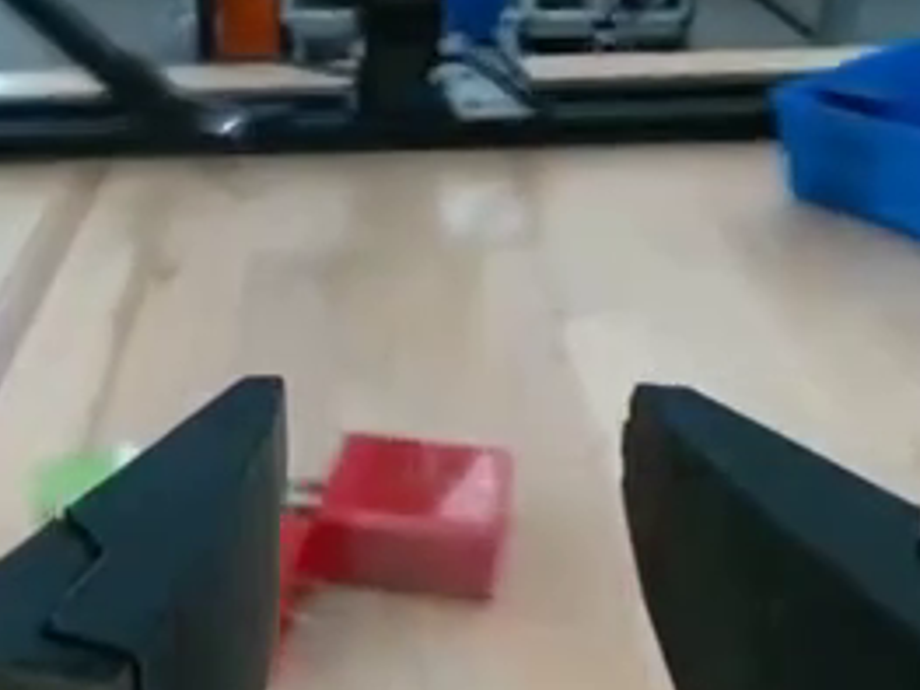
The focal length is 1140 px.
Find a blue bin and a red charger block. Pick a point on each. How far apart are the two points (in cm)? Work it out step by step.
Blue bin: at (883, 138), depth ≈ 54.5 cm
Red charger block: at (418, 499), depth ≈ 34.4 cm
Offset in the image plane ≈ 27.0 cm
Depth offset = 54.5 - 34.4 = 20.1 cm
Total distance = √(offset in the image plane² + depth offset²) = √(27.0² + 20.1²) = 33.7 cm
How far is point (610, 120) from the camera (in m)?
0.68
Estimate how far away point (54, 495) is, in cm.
35.5
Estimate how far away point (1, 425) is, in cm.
43.8
